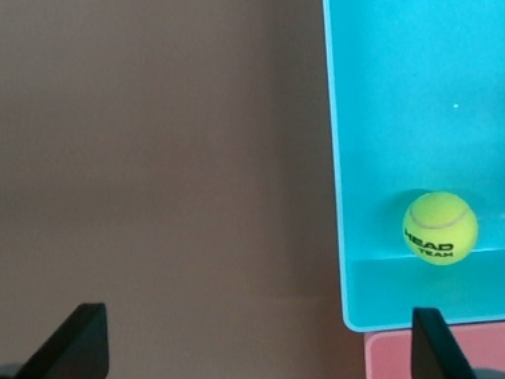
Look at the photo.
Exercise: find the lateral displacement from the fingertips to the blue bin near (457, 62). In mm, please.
Right: 160 mm
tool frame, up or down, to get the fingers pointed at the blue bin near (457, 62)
Up
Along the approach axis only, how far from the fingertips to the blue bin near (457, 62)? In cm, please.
Around 32.1 cm
